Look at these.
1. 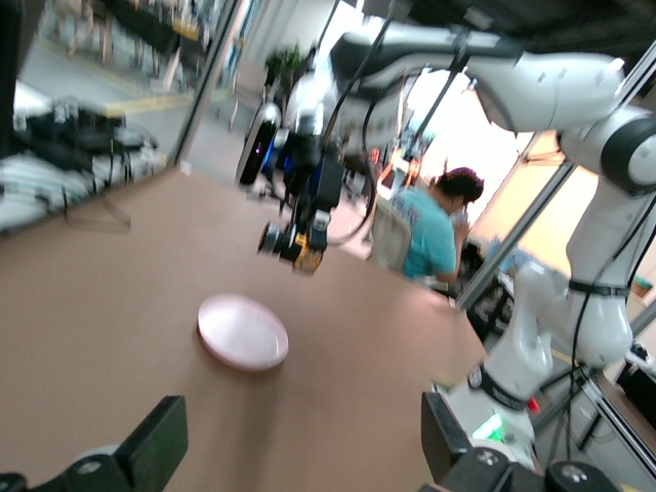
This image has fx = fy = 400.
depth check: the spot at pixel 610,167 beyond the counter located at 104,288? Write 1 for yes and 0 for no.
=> 0
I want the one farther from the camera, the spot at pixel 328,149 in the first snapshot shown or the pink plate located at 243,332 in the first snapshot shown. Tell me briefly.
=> The pink plate located at 243,332 in the first snapshot shown lies farther out.
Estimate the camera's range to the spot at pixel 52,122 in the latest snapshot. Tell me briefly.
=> 106.6 cm, roughly.
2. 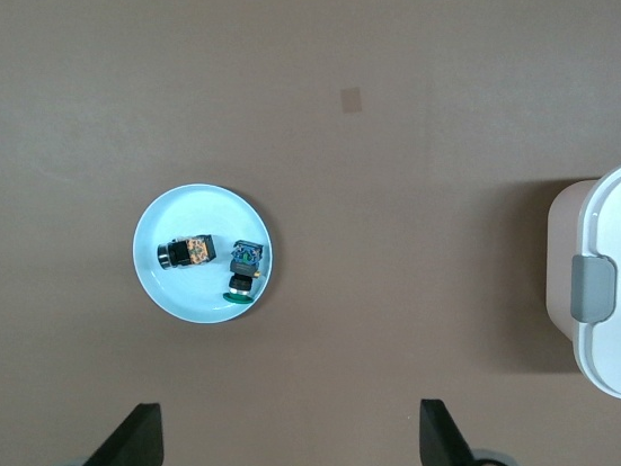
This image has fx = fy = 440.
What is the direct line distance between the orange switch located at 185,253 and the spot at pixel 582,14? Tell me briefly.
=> Best guess: 56.4 cm.
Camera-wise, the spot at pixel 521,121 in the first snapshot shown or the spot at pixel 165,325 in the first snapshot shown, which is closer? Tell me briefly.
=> The closer one is the spot at pixel 521,121 in the first snapshot shown.
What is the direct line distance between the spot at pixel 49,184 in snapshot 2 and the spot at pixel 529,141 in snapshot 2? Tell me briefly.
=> approx 62.9 cm
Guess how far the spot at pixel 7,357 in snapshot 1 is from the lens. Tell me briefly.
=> I'd say 52.2 cm.
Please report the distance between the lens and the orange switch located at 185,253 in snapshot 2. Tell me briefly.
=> About 56.6 cm from the camera.
